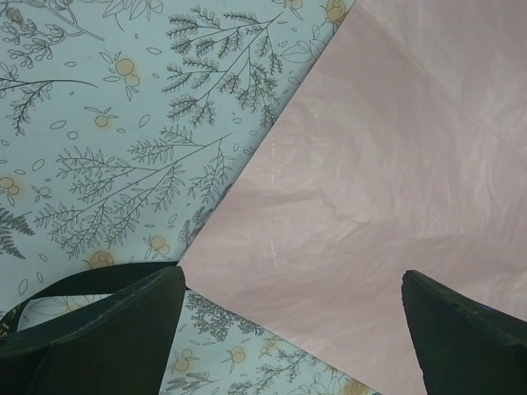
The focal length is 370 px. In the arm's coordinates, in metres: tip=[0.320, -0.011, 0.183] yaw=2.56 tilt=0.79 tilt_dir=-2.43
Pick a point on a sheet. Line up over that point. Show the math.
Sheet: at (439, 147)
Where the gripper would land: (242, 232)
Error right in the image ≈ 0.182 m
Error up in the image ≈ 0.073 m
Image right, in the arm's axes = (cos(yaw), sin(yaw)) = (cos(2.56), sin(2.56)) = (-0.836, 0.549)
Image up, in the arm's axes = (-sin(yaw), cos(yaw)) = (-0.549, -0.836)
Move = error right * image right + error up * image up = 0.182 * (-0.836, 0.549) + 0.073 * (-0.549, -0.836) = (-0.192, 0.039) m
Goal = tip + move = (0.320, -0.011) + (-0.192, 0.039) = (0.128, 0.028) m
Distance to move = sqrt((-0.192)^2 + 0.039^2) = 0.196 m
Lined up already (within 0.02 m)? 0.196 >= 0.02, so no
